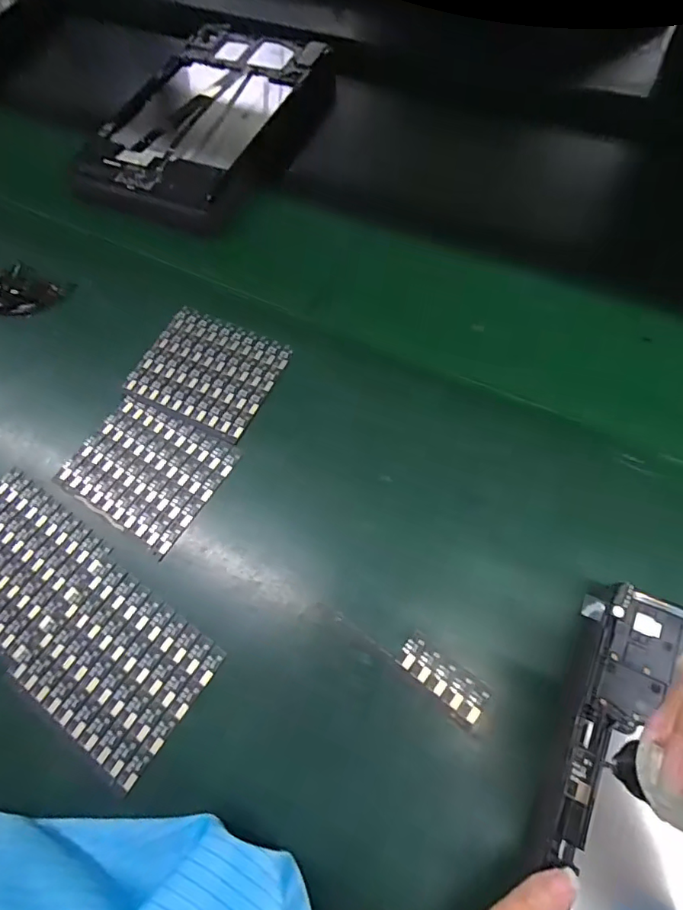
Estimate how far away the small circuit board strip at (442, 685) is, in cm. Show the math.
Edges: (405, 641), (484, 714)
Real size ≈ 5.8 cm
Size in the image = √((484 − 405)² + (714 − 641)²) = 108 px
Focal length ≈ 510 px
Depth = focal length × real size ÷ size in the image = 510 × 5.8 ÷ 108 = 27.4 cm
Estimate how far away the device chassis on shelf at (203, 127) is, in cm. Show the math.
Edges: (313, 40), (141, 215)
Real size ≈ 23.7 cm
Size in the image = √((313 − 141)² + (215 − 40)²) = 245 px
Depth = focal length × real size ÷ size in the image = 510 × 23.7 ÷ 245 = 49.3 cm
